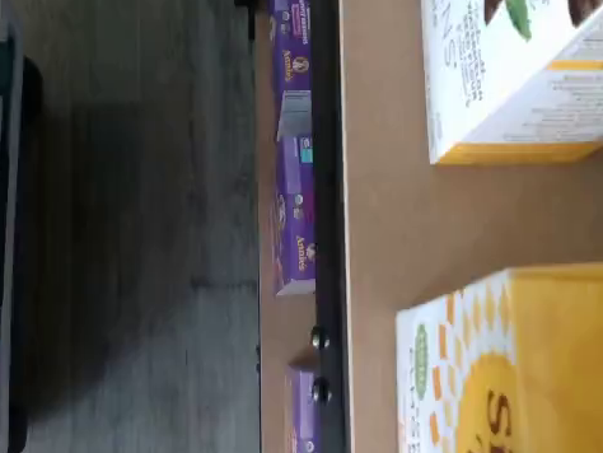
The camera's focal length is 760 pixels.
Q1. Note to self: check how much farther pixel (54, 41) is from the camera than the tan shelf board near (397, 214).
A1. Estimated 75 centimeters.

Q2. How much deeper does pixel (277, 93) sit in the image than pixel (386, 309)?
A2. My estimate is 54 centimeters.

Q3. Q: distance between pixel (54, 41) and pixel (155, 420)?
A3. Roughly 50 centimeters.

Q4. How much distance lies between the tan shelf board near (397, 214) and pixel (188, 42), point to point?
A4. That's roughly 82 centimeters.

Q5. From this vantage point, how far off is pixel (279, 111)?
A5. About 82 centimeters.

Q6. If you measured from the camera, how much farther would pixel (188, 42) be than pixel (574, 176)?
A6. Just about 76 centimeters.

Q7. From where this photo was taken, how far away is pixel (155, 420)?
A7. Depth: 94 centimeters.

